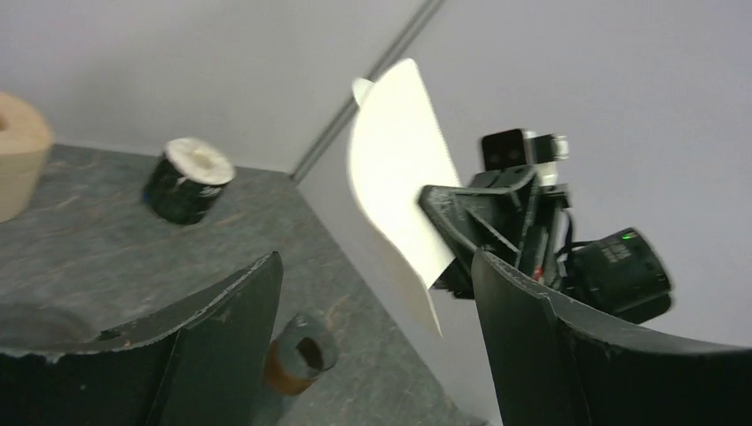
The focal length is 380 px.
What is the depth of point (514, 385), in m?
0.104
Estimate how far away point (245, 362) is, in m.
0.107
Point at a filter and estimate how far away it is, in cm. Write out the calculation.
Position in the image: (194, 172)
Edges: (159, 215), (211, 145)
Size in pixels = sqrt((211 - 159)**2 + (215 - 145)**2) = 87 px
Physical size ~ 13.3 cm
Depth = focal length * physical size / size in pixels = 380 * 13.3 / 87 = 58.1 cm
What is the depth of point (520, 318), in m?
0.099
